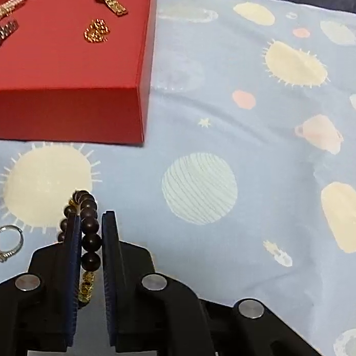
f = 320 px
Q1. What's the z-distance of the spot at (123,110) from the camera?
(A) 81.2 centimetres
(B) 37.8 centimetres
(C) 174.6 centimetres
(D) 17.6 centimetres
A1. (D) 17.6 centimetres

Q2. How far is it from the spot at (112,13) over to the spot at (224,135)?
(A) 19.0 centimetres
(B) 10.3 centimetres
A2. (A) 19.0 centimetres

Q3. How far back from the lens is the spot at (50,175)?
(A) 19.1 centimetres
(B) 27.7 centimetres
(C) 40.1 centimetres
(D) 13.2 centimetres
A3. (A) 19.1 centimetres

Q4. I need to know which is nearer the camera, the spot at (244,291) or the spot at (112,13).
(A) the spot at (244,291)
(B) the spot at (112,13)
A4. (A) the spot at (244,291)

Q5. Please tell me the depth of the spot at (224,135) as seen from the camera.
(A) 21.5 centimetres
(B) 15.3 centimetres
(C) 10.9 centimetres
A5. (A) 21.5 centimetres

